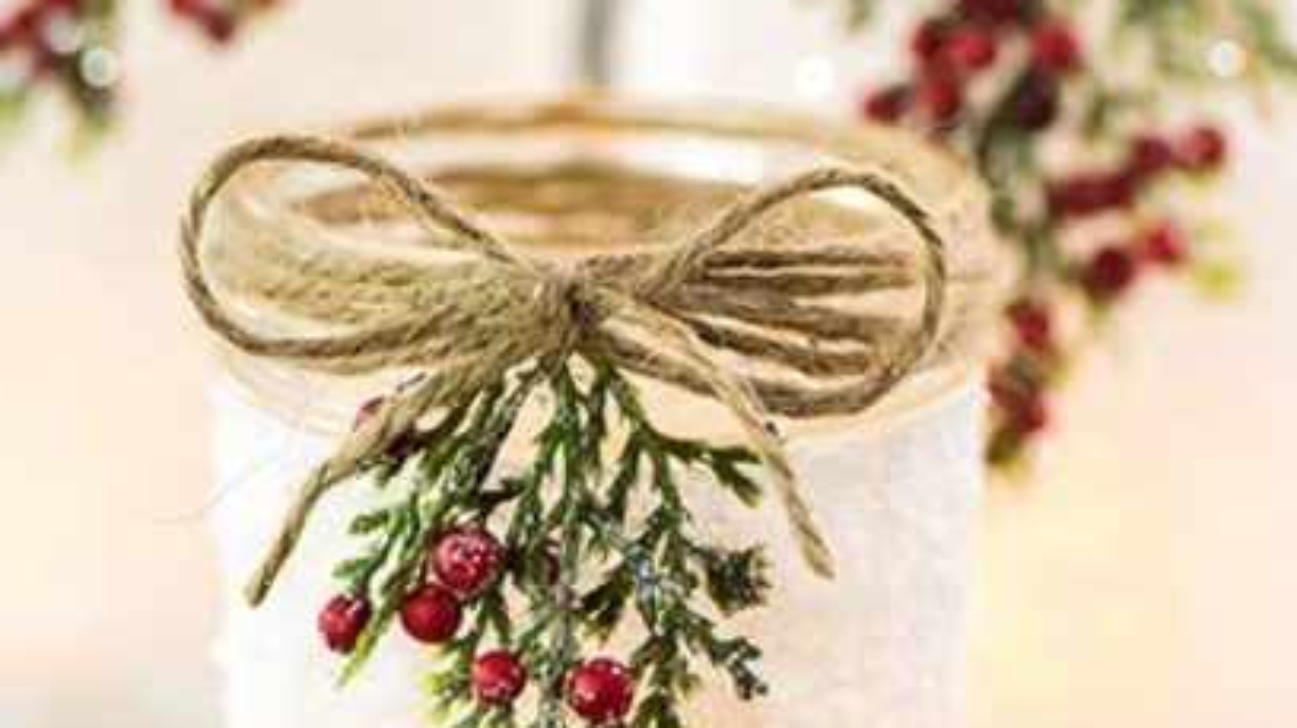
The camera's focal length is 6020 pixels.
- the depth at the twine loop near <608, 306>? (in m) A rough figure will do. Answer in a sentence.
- The z-distance from the camera to the twine loop near <608, 306> is 0.57 metres.
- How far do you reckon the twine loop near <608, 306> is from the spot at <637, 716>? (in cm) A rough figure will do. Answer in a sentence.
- Going straight from the twine loop near <608, 306> to the spot at <637, 716> covers 4 centimetres.
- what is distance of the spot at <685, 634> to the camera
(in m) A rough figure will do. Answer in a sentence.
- In this image, the depth of the spot at <685, 634> is roughly 0.57 metres.
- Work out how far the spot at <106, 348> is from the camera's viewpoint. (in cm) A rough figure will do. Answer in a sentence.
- From where the picture was taken, the spot at <106, 348> is about 68 centimetres away.
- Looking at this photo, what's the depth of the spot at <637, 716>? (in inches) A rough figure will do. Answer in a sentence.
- In this image, the depth of the spot at <637, 716> is roughly 22 inches.
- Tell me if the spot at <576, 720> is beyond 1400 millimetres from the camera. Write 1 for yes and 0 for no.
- 0
